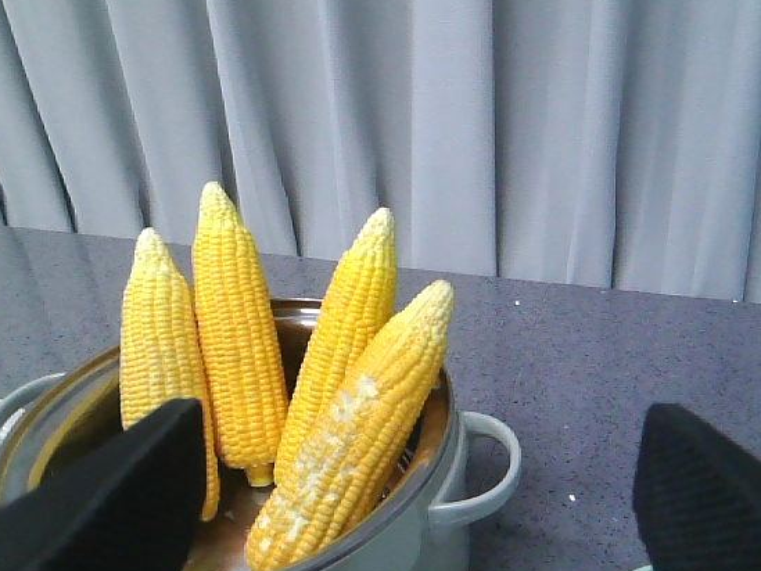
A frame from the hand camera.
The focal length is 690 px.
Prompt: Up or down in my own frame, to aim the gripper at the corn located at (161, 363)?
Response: It's down.

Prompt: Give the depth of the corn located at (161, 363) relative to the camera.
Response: Roughly 39.8 centimetres.

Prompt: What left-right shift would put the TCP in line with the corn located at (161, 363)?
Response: It's 15.1 centimetres left.

